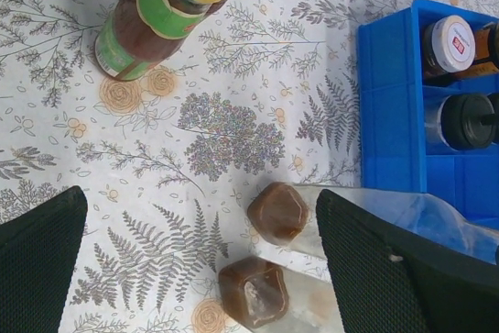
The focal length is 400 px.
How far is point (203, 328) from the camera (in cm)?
38.8
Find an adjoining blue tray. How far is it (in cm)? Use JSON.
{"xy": [471, 177], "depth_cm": 54.2}
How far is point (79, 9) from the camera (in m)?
0.350
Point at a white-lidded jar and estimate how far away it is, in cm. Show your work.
Location: (447, 38)
Edges: (448, 16), (448, 72)
Span in the image = 72 - 16 = 56 px
True span ≈ 6.0 cm
Depth = focal length * true span / span in the image = 400 * 6.0 / 56 = 42.9 cm
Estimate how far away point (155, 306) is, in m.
0.368
